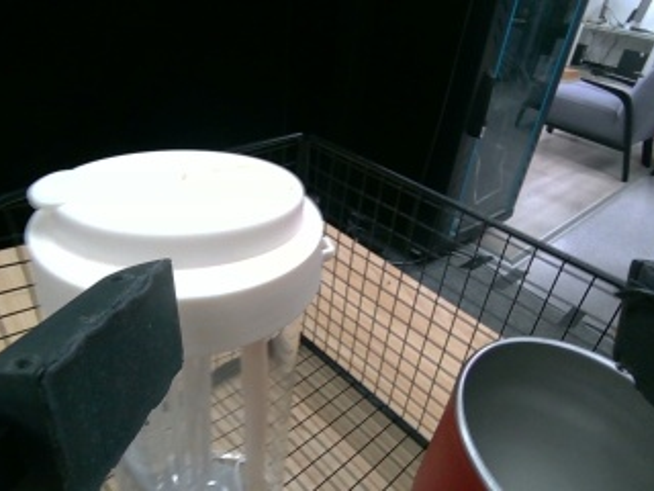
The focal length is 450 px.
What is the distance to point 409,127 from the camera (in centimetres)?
128.8

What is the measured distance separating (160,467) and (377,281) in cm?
29.3

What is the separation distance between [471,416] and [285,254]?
105 mm

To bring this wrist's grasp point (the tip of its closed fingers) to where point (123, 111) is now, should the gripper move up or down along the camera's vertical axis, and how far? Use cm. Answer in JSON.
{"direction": "up", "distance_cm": 30.7}

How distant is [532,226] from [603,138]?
118.4cm

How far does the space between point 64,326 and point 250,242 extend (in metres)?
0.06

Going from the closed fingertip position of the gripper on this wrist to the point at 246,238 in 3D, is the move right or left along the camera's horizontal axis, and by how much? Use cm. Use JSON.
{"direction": "left", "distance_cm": 3.8}

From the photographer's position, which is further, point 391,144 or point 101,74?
point 391,144

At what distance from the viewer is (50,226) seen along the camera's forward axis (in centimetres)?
12.1

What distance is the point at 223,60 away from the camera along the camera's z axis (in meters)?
1.13

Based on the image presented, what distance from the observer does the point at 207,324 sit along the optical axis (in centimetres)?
11.7

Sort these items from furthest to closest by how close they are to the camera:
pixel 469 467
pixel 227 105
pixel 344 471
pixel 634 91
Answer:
pixel 634 91 → pixel 227 105 → pixel 344 471 → pixel 469 467

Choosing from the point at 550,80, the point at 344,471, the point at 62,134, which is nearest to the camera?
the point at 344,471

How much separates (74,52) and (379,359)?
91.9cm

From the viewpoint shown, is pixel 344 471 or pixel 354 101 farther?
pixel 354 101

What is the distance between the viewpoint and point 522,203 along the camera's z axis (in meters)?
2.14

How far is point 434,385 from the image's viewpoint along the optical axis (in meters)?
0.32

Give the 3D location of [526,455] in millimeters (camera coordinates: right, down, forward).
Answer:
(83, 87, 178)

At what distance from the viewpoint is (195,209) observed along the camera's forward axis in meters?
0.12

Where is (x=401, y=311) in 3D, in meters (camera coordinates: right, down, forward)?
(0.066, 0.058, 0.388)

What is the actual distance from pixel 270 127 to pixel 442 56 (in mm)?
518

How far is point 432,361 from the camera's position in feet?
1.09

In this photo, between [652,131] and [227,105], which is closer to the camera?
[227,105]

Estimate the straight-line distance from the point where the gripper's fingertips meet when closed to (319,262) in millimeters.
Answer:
38

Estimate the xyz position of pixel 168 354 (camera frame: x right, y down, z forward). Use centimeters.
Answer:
(-2.9, 2.0, 8.4)

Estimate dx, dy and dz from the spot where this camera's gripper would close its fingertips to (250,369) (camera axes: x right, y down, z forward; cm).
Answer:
(-4.0, 3.2, 2.7)

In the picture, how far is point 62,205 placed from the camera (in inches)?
4.71
